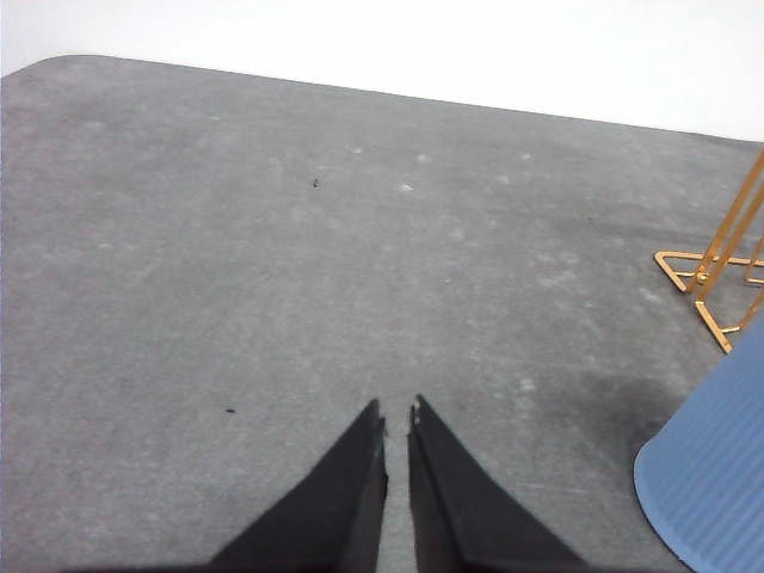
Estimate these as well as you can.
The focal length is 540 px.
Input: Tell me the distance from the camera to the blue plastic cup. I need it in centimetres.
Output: 22
